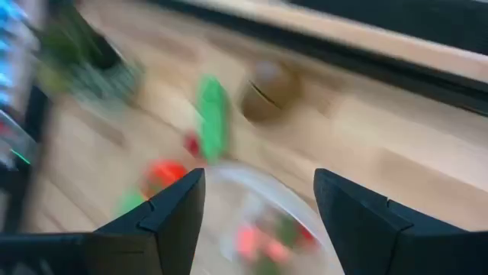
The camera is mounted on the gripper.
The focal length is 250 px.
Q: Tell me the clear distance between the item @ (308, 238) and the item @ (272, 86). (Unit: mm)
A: 99
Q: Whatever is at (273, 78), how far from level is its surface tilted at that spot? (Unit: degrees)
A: 14
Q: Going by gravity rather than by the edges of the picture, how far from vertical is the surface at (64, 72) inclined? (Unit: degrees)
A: 55
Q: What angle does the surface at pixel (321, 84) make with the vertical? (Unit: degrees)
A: 90
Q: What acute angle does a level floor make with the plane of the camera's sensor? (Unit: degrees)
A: 26
